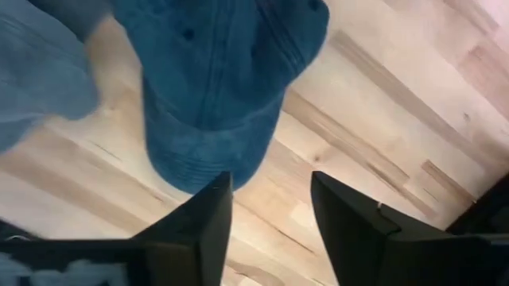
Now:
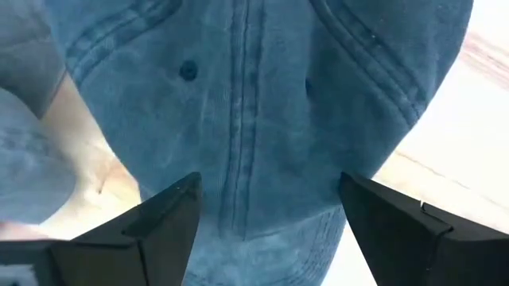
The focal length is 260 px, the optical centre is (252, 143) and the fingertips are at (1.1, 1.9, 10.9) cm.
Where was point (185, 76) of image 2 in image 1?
[186, 37]
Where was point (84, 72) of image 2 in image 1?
[136, 25]
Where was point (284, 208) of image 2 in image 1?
[234, 113]
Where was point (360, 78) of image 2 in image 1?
[276, 48]
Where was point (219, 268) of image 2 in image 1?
[194, 149]
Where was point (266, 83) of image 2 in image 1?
[230, 46]
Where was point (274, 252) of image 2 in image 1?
[227, 141]
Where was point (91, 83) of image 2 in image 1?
[138, 31]
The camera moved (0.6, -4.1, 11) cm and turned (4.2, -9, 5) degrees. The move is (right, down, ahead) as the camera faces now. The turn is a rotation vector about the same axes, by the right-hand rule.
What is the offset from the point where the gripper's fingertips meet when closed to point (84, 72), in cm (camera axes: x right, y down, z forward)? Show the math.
Same point in image 1: (136, 25)
Lens distortion: small
Without the rotation = (136, 25) rotated by (-4.2, 9, -5) degrees = (176, 61)
Parallax in x = 176 − 84 = 92 px
Pixels from centre = 176 − 252 = -76 px
Depth = (focal length × move right − pixels from centre × move ahead) / parallax = (260 × 0.6 − (-76) × 11) / 92 = (156 − (-836)) / 92 = 992 / 92 = 10.8 cm
Right of the camera = (x − centre x) × depth / focal length = (84 − 252) × 10.8 / 260 = -7.0 cm
Down from the camera = (y − centre y) × depth / focal length = (72 − 143) × 10.8 / 260 = -2.9 cm
Offset = (right, down, depth) − fingertips = (-7.0, -2.9, 10.8) − (1.1, 1.9, 10.9) = (-8.1, -4.8, -0.1) cm
Between the fingers? no
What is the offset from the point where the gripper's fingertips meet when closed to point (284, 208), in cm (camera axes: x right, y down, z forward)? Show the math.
Same point in image 1: (234, 113)
Lens distortion: small
Without the rotation = (234, 113) rotated by (-4.2, 9, -5) degrees = (273, 132)
Parallax in y = 132 − 208 = -76 px
Pixels from centre = 132 − 143 = -11 px
Depth = (focal length × move down − pixels from centre × move ahead) / parallax = (260 × (-4.1) − (-11) × 11) / (-76) = (-1066 − (-121)) / (-76) = -945 / (-76) = 12.4 cm
Right of the camera = (x − centre x) × depth / focal length = (284 − 252) × 12.4 / 260 = 1.5 cm
Down from the camera = (y − centre y) × depth / focal length = (208 − 143) × 12.4 / 260 = 3.1 cm
Offset = (right, down, depth) − fingertips = (1.5, 3.1, 12.4) − (1.1, 1.9, 10.9) = (0.4, 1.2, 1.5) cm
Between the fingers? maybe
